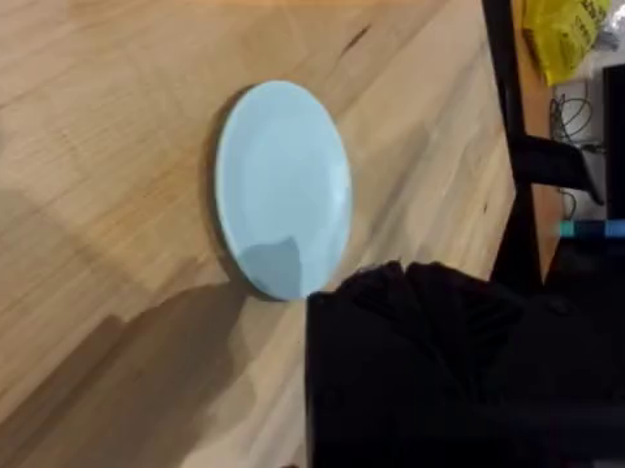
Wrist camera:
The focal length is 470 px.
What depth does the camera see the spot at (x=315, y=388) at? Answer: 12.9 cm
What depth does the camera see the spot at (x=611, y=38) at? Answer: 190.7 cm
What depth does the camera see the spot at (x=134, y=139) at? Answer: 18.0 cm
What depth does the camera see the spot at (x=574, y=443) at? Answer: 10.5 cm
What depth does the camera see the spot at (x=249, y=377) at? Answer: 23.1 cm
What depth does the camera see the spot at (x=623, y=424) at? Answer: 11.0 cm
